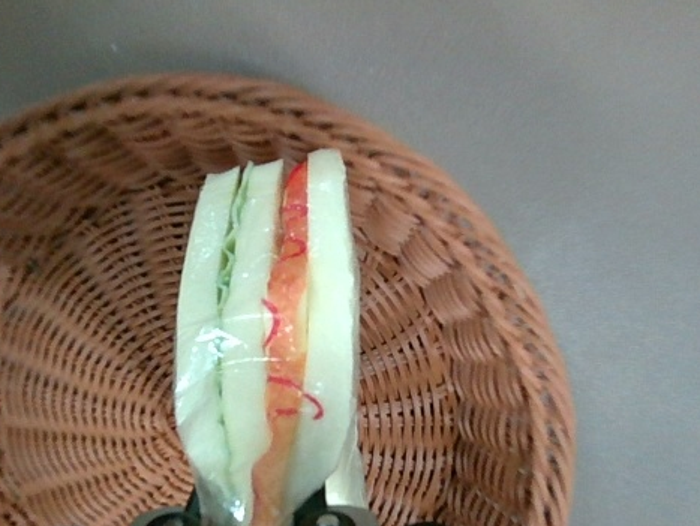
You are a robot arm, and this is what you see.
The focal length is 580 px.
Ranking the spot at 426,451 and the sandwich near 270,327 by distance from the camera, which comes out farther?

The spot at 426,451 sits farther back.

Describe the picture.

A plastic-wrapped sandwich is held by a gripper over a round brown wicker basket on a grey surface.

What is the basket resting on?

The basket is on a grey surface.

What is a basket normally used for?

Holding or carrying things

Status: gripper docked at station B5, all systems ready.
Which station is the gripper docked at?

The gripper is docked at station B5.

